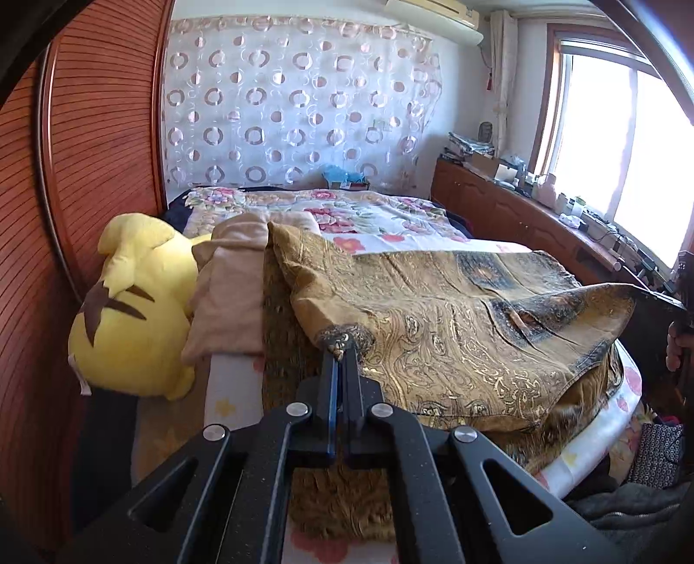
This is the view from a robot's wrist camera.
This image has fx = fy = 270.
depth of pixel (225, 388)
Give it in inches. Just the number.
7.7
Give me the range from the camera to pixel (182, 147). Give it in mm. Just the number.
1470
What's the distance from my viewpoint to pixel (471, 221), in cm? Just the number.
174.4
